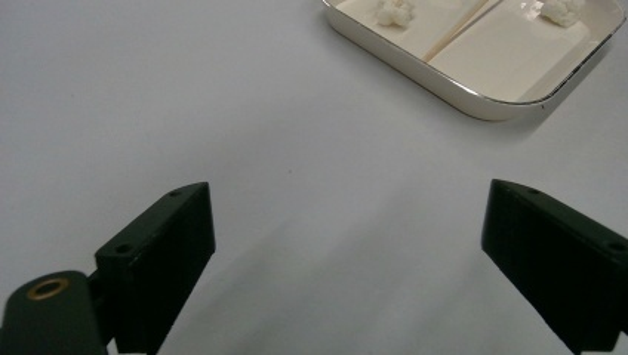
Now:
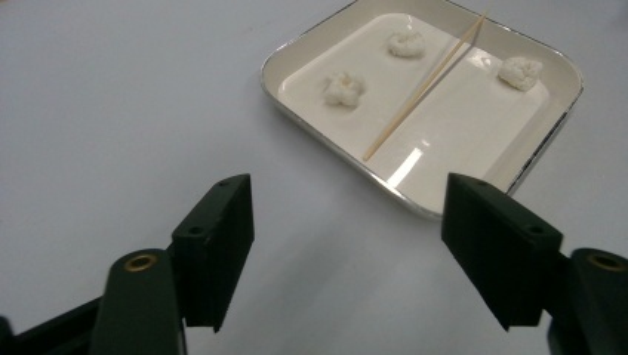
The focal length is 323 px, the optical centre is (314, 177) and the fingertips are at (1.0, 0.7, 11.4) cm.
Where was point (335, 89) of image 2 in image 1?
[389, 8]
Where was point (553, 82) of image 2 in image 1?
[593, 19]
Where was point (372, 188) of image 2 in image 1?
[436, 100]
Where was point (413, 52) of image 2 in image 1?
out of view
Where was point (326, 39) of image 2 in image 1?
out of view
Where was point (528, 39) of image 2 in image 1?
out of view
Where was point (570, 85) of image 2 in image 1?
[607, 22]
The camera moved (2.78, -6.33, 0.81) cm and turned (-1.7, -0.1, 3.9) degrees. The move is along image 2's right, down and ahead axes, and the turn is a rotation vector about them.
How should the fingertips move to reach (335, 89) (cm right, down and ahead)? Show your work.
Match in image 1: (389, 8)
Lens distortion: small
With the camera's turn undone = (389, 8) rotated by (1.7, 0.1, -3.9) degrees = (379, -9)
Shift in y = -9 − 89 = -98 px
Pixels from centre = -9 − 177 = -186 px
Depth = (focal length × move down − pixels from centre × move ahead) / shift = (323 × (-6.33) − (-186) × 0.81) / (-98) = (-2044.59 − (-150.66)) / (-98) = -1893.93 / (-98) = 19.3 cm
Right of the camera = (x − centre x) × depth / focal length = (335 − 314) × 19.3 / 323 = 1.3 cm
Down from the camera = (y − centre y) × depth / focal length = (89 − 177) × 19.3 / 323 = -5.3 cm
Offset = (right, down, depth) − fingertips = (1.3, -5.3, 19.3) − (1.0, 0.7, 11.4) = (0.3, -6.0, 7.9) cm
Is that point where the fingertips would close? no
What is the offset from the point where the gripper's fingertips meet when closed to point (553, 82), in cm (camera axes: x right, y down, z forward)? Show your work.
Match in image 1: (593, 19)
Lens distortion: small
With the camera's turn undone = (593, 19) rotated by (1.7, 0.1, -3.9) degrees = (587, -12)
Shift in y = -12 − 82 = -94 px
Pixels from centre = -12 − 177 = -189 px
Depth = (focal length × move down − pixels from centre × move ahead) / shift = (323 × (-6.33) − (-189) × 0.81) / (-94) = (-2044.59 − (-153.09)) / (-94) = -1891.5 / (-94) = 20.1 cm
Right of the camera ≈ 15.1 cm
Down from the camera ≈ -6.0 cm
Offset = (right, down, depth) − fingertips = (15.1, -6.0, 20.1) − (1.0, 0.7, 11.4) = (14.1, -6.7, 8.7) cm
Is that point where the fingertips would close? no
